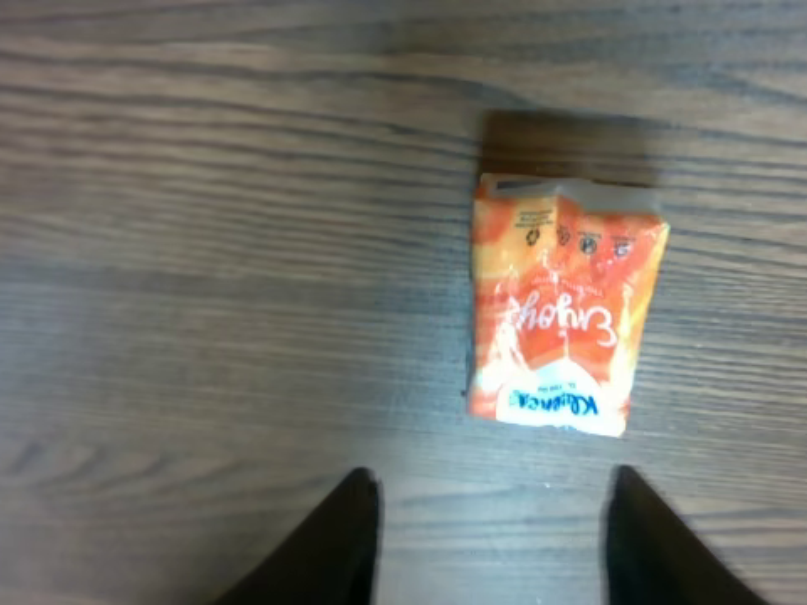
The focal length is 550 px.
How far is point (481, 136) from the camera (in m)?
0.156
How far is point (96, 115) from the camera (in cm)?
16.2
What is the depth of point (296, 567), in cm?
6.2
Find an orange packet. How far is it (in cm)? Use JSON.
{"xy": [570, 234], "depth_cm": 13.9}
